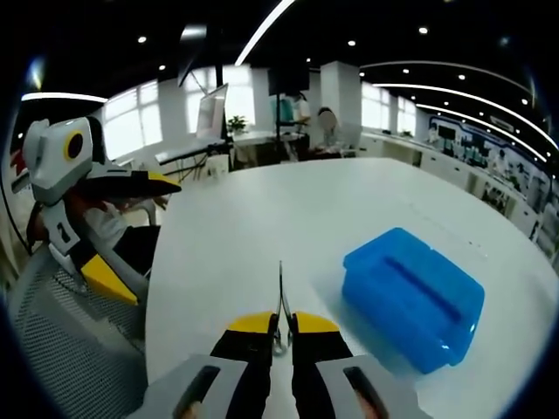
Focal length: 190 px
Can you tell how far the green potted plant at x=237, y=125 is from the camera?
2722 mm

